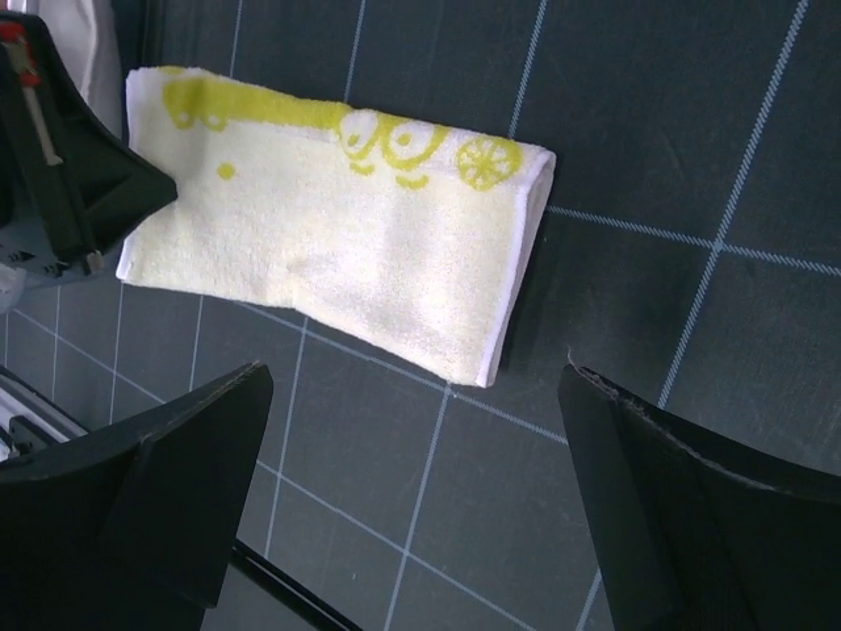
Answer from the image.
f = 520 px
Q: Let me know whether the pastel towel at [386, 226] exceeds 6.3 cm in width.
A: yes
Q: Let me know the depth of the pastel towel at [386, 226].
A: 0.279 m, roughly.
